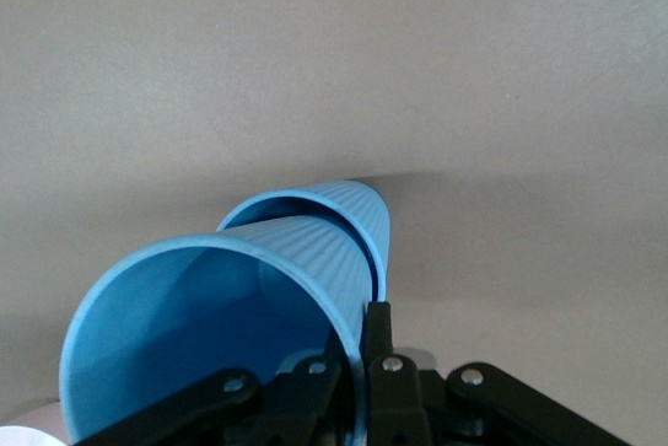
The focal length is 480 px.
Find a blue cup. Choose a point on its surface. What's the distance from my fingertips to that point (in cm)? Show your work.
Where the fingertips would meet: at (364, 327), depth ≈ 16.4 cm
Blue cup: at (252, 296), depth ≈ 21.3 cm
Forward = object depth - fingertip depth = 21.3 - 16.4 = 4.9 cm
Right of the fingertips ≈ -5.4 cm
Down from the fingertips ≈ 0.4 cm
Total distance = sqrt(forward^2 + right^2 + down^2) = sqrt(4.9^2 + (-5.4)^2 + 0.4^2) = 7.3 cm
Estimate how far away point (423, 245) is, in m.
0.308
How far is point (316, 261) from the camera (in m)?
0.142
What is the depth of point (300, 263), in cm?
12.9
